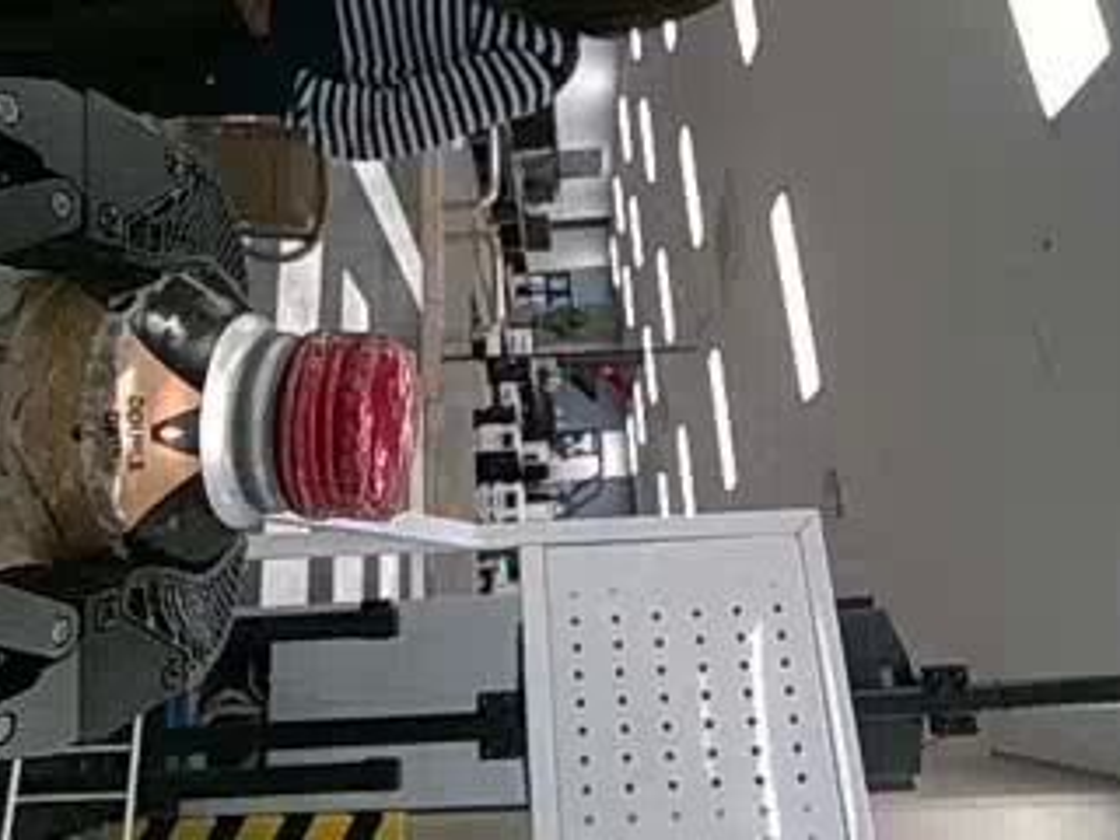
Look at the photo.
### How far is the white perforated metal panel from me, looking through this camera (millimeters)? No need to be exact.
451 mm

